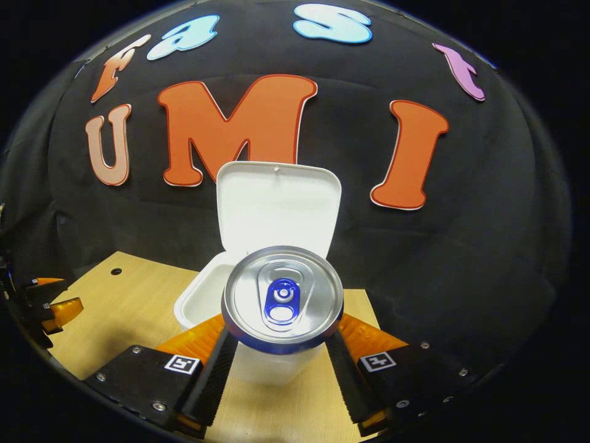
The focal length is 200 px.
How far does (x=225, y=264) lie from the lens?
1.014 ft

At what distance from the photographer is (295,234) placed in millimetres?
301

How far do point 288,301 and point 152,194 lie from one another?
0.533 m

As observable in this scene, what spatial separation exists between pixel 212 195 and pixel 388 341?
0.449m

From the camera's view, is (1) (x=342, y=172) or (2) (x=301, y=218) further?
(1) (x=342, y=172)

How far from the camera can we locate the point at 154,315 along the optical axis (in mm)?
410

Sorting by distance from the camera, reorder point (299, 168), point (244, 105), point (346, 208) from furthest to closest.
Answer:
1. point (346, 208)
2. point (244, 105)
3. point (299, 168)

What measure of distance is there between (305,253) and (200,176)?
385 mm

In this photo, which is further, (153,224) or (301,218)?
(153,224)

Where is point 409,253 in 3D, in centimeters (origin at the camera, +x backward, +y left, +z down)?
(-51.7, -34.9, 10.4)

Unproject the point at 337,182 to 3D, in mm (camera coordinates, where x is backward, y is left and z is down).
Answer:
(-253, -56, -58)

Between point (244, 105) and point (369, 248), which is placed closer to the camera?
point (244, 105)

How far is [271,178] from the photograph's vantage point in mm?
264

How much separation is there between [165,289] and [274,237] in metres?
0.510

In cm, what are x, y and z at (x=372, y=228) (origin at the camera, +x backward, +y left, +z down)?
(-47.1, -19.6, 1.9)

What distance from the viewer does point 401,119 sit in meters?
0.306

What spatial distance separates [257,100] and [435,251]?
0.639m

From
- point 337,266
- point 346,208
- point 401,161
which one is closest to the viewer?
point 401,161

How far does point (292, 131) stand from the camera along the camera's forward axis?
33.8 centimetres

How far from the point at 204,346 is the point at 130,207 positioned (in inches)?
24.60

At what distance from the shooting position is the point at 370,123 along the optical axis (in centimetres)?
32.3

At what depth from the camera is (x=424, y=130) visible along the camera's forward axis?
0.313 meters

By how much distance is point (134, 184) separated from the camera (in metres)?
0.412
